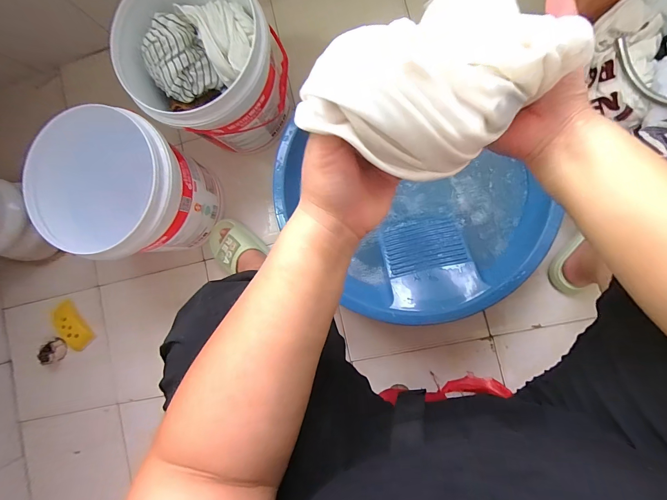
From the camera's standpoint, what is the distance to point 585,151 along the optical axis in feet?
0.79

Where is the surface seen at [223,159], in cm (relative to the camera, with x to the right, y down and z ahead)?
(-26.5, -21.9, 77.8)

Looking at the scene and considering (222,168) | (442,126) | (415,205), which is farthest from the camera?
(222,168)

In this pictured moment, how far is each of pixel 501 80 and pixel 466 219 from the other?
1.403 ft

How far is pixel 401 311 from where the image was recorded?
56.2 cm

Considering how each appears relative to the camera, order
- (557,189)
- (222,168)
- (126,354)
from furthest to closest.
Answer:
1. (126,354)
2. (222,168)
3. (557,189)

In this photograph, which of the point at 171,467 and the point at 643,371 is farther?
the point at 643,371

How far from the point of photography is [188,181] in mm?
625

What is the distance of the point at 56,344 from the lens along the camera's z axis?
2.729ft

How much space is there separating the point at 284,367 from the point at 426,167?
0.17 m

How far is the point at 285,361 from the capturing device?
0.22m

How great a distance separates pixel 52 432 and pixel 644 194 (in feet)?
4.23

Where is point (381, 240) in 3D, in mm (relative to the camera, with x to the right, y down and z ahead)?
(92, -19, 625)

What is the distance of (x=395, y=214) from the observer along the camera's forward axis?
62.5 cm

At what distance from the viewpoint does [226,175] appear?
78.2 centimetres

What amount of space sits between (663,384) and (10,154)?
1.55 m

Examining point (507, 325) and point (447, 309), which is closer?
point (447, 309)

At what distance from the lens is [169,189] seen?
22.31 inches

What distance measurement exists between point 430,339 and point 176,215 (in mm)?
585

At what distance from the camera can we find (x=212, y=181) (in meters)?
0.74

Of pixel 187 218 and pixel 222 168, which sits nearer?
pixel 187 218

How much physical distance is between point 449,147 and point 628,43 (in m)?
0.66

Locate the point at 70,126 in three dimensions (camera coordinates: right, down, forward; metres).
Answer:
(-0.540, -0.254, 0.660)
